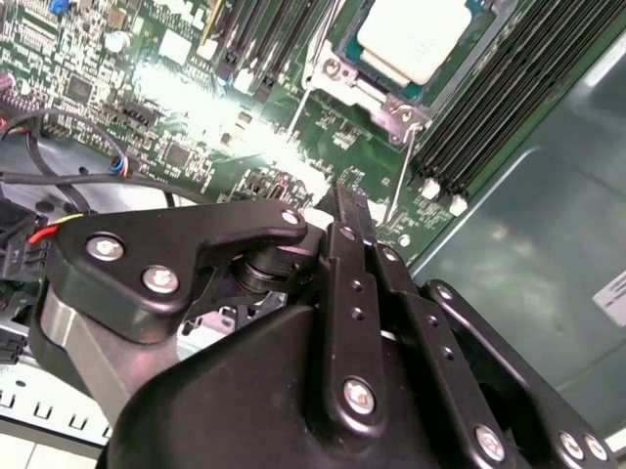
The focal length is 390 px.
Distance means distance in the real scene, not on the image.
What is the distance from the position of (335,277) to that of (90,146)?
0.191 m

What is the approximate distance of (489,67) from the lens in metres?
0.196

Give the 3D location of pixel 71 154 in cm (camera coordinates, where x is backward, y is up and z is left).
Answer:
(-23.4, 4.7, 14.6)

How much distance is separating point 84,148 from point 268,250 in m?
0.182

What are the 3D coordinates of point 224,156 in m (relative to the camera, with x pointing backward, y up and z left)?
(-0.222, 0.043, 0.050)

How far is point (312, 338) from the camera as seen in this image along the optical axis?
0.079 metres

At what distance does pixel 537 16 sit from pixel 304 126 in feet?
0.410

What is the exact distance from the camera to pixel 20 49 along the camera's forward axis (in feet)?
0.629

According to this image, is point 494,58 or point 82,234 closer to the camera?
point 82,234

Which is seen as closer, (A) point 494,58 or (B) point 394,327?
(B) point 394,327

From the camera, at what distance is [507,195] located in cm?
21.3

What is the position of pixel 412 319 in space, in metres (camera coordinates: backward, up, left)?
(-0.092, -0.021, -0.024)

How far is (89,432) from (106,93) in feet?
0.622

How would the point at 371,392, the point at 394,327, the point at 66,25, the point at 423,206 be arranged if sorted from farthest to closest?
the point at 423,206
the point at 66,25
the point at 394,327
the point at 371,392

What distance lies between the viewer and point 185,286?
0.072 metres

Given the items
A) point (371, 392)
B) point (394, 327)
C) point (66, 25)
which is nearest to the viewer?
point (371, 392)

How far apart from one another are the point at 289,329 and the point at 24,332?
6.74 inches

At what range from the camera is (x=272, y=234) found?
0.342 feet

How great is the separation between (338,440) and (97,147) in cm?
21.9

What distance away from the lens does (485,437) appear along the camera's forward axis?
0.066 metres

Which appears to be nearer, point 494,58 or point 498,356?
point 498,356

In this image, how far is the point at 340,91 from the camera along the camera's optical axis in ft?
0.633

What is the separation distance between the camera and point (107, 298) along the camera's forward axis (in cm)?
6.5
